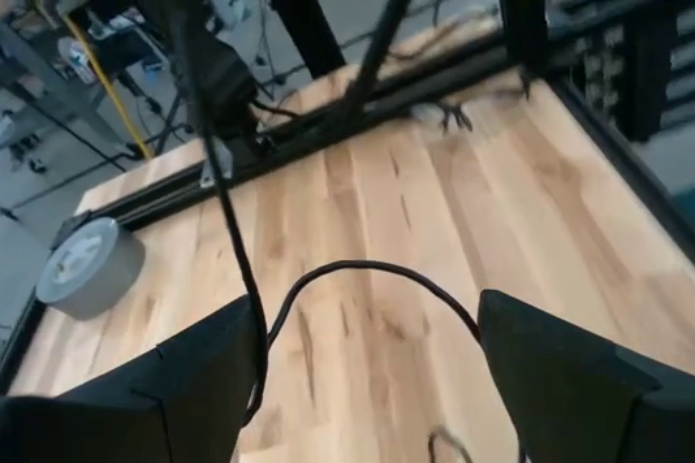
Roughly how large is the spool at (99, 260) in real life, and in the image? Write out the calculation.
Actual size ≈ 12.7 cm
Edge pixels: (57, 308), (127, 231)
Size in pixels = sqrt((127 - 57)^2 + (308 - 231)^2) = 104 px
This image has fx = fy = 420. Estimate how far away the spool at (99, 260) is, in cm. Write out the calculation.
Depth = focal length * actual size / size in pixels = 420 * 12.7 / 104 = 51.3 cm
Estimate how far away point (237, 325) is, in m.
0.082
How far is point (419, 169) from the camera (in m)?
0.459
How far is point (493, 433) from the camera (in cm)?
27.8
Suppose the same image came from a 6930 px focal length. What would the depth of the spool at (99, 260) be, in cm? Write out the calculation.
Depth = focal length * actual size / size in pixels = 6930 * 12.7 / 104 = 846.3 cm
